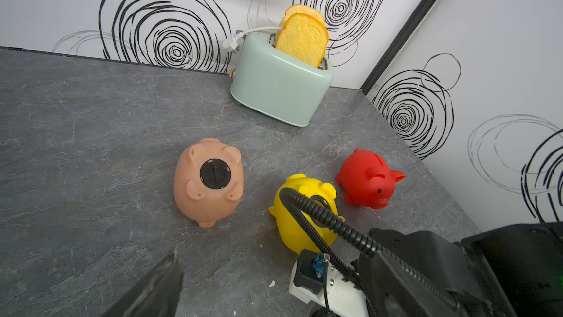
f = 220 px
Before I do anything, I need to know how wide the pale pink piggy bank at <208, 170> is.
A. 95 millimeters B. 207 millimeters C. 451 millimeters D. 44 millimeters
A. 95 millimeters
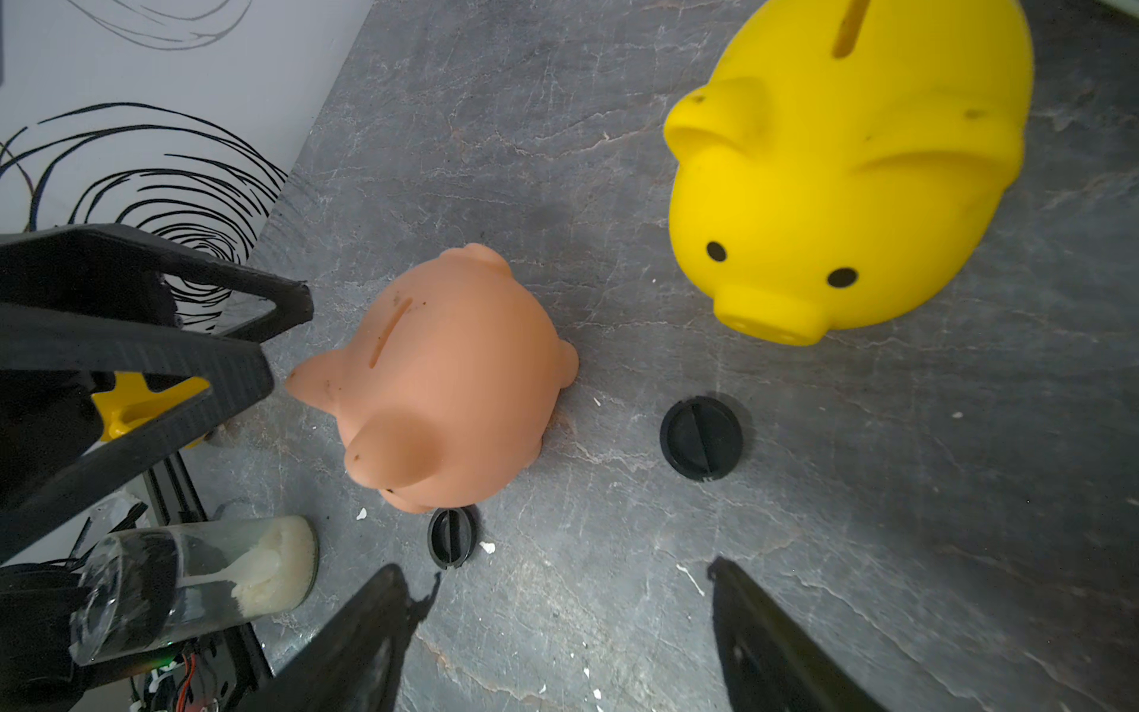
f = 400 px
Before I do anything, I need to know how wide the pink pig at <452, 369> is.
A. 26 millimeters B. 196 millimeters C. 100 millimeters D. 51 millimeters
C. 100 millimeters
